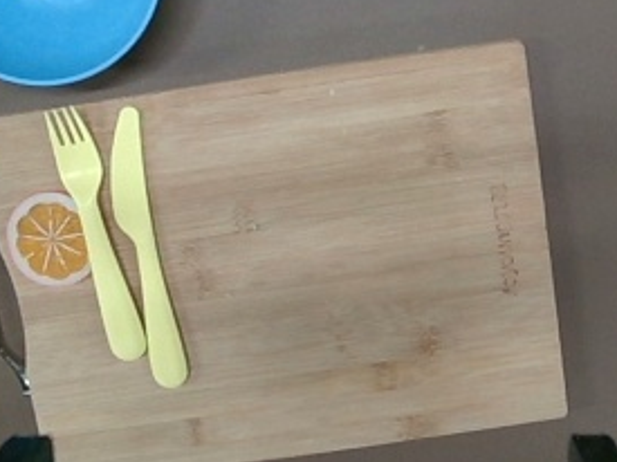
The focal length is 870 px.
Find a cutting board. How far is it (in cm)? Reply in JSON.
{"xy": [348, 211], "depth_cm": 52.2}
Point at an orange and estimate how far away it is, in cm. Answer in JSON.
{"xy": [43, 229], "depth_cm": 51.9}
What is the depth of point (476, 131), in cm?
51.6
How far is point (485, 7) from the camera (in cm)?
52.0
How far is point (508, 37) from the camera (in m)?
0.522
